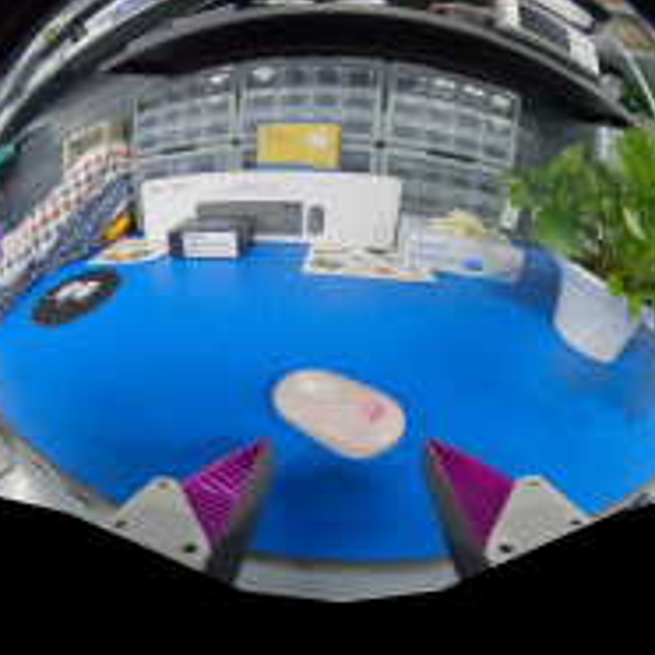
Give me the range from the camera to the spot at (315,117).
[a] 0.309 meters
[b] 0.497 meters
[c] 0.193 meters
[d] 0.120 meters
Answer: [b] 0.497 meters
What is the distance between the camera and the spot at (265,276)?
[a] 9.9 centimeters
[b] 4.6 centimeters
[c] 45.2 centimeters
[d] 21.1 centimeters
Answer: [c] 45.2 centimeters
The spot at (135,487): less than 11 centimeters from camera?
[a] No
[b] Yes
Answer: [a] No
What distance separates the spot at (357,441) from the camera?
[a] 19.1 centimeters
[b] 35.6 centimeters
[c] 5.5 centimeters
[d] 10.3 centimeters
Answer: [a] 19.1 centimeters
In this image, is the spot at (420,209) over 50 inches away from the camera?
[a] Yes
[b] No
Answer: [b] No
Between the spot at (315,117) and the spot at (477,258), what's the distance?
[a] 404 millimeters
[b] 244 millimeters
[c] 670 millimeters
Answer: [a] 404 millimeters
